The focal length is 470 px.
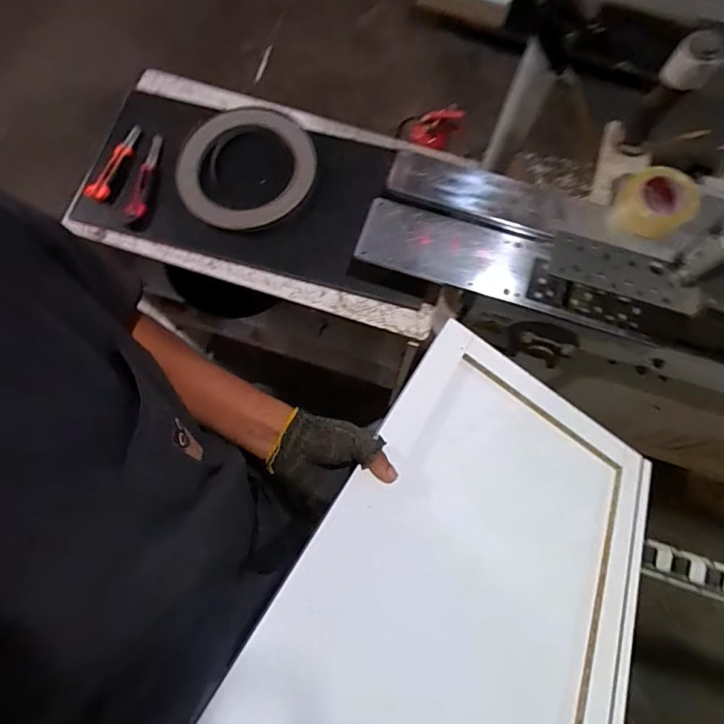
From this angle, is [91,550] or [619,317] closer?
[91,550]

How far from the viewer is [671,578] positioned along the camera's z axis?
2.335 ft

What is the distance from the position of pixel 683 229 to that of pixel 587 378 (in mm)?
351

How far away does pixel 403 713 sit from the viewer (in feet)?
1.398

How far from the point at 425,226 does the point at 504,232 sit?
14.3 centimetres

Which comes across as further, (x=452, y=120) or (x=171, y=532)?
(x=452, y=120)

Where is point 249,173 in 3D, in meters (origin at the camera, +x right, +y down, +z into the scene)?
(-0.229, -0.384, 0.962)

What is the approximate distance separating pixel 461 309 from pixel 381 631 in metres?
0.591

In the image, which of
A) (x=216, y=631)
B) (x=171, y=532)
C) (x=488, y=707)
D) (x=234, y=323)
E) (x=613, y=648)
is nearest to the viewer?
(x=171, y=532)

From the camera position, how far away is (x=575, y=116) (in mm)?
1831

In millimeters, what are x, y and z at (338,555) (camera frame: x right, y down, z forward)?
(-24, 193, 471)

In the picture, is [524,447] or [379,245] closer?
[524,447]

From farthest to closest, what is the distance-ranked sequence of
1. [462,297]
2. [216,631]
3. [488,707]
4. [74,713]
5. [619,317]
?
[462,297] > [619,317] > [488,707] > [216,631] > [74,713]

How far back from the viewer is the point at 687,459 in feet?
4.449

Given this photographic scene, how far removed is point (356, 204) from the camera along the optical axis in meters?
0.972

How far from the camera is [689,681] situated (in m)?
1.443

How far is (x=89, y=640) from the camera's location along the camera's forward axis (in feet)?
0.871

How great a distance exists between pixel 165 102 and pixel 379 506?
3.279 ft

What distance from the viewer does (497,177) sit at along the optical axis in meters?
0.859

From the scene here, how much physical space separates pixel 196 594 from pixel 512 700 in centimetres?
32.6

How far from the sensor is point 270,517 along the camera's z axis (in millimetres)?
582

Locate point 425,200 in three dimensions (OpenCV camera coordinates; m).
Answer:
(0.113, -0.287, 0.838)

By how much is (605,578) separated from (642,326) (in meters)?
0.414
